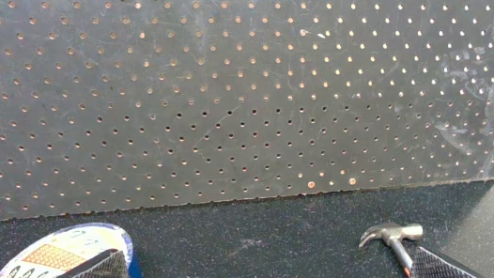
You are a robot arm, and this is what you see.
what move, relative to the hand itself, reaches the blue tape roll seen at [60, 259]
Report lengths in millimetres. Roughly is fine. -> Shift 163 mm left, 106 mm down and 94 mm forward.
Along the direction of approach, how far does the small hammer seen at [395, 240] lie ahead of the tips (millimetres)? Roughly is fine. -> Something like 149 mm.
Can you see if the small hammer seen at [395, 240] is left of the fingertips? -> no
left or right of the jaws: the pegboard seen at [254, 99] -> That's left.
The pegboard seen at [254, 99]: still ahead of the fingertips after they advance 100 mm in the direction they face? -> yes
